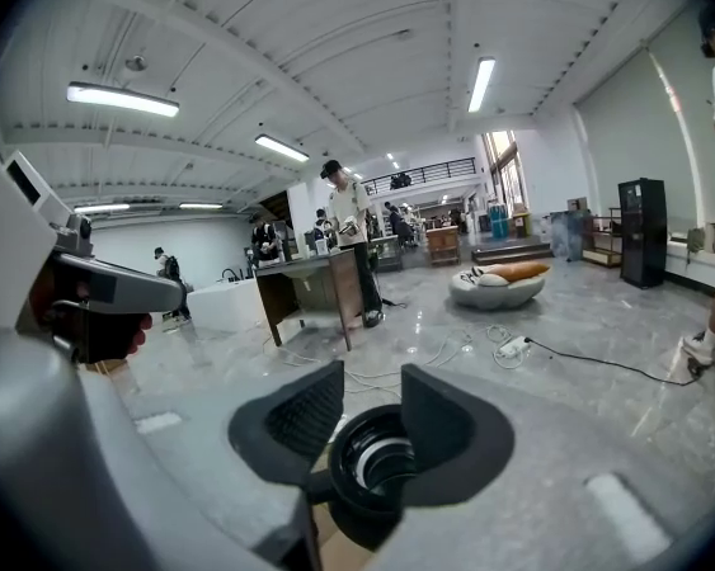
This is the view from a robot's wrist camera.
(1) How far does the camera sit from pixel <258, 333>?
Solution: It's about 2.170 metres away.
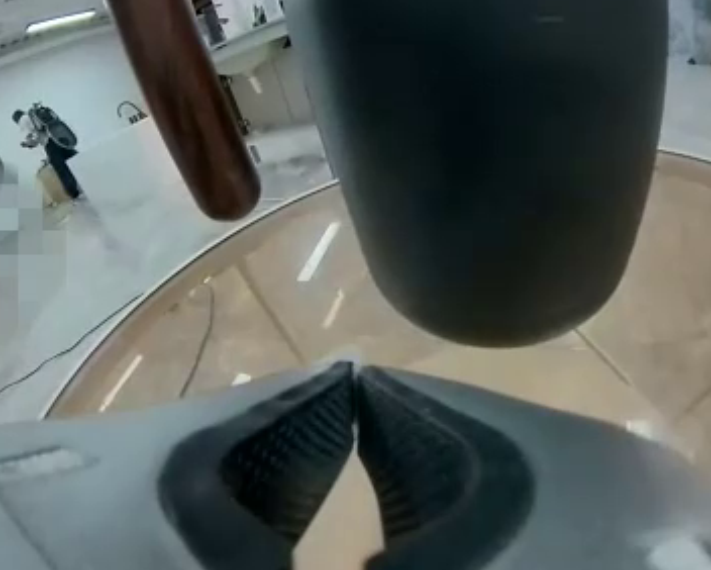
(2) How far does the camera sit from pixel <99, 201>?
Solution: It's about 2.500 metres away.
